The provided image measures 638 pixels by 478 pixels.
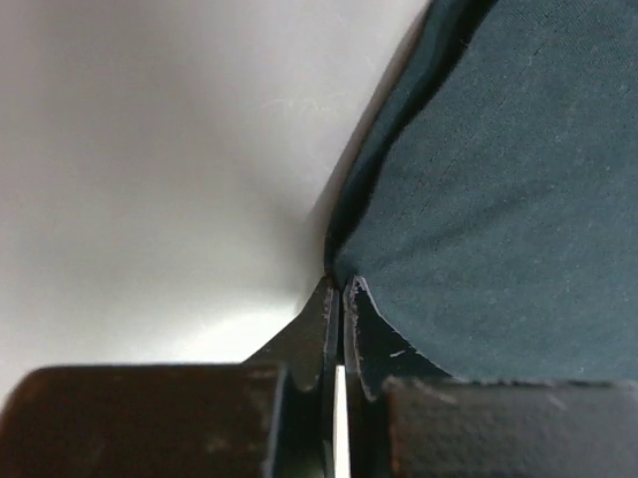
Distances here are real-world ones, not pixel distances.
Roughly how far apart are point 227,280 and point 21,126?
6.5 cm

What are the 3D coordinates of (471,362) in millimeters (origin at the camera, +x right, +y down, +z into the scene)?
(68, 55, 197)

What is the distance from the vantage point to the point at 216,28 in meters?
0.101

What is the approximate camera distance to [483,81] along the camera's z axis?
0.405 feet

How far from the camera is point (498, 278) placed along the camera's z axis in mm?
170

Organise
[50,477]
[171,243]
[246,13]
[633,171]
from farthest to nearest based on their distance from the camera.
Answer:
[633,171] > [171,243] > [246,13] > [50,477]

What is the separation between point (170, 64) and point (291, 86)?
0.094ft

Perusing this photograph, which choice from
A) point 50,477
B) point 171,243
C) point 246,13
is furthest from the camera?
point 171,243

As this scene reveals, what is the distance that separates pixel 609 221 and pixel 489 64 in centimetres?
9.4

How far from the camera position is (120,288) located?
129mm

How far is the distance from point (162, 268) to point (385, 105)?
0.254ft

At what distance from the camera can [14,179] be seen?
0.106 meters

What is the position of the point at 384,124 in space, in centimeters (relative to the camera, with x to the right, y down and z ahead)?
(1.8, -3.2, 12.4)

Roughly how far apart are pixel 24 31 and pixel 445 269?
5.31 inches

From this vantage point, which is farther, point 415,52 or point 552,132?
point 552,132

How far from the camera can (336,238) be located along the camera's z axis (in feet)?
0.463

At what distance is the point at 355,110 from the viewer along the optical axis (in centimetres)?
12.0

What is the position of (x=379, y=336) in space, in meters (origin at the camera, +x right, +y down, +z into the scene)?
(0.013, 0.020, 0.094)

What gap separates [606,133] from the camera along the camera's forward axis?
14.6 centimetres

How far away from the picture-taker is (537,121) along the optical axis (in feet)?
0.444

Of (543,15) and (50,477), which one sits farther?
(543,15)

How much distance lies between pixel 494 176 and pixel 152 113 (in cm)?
10.3
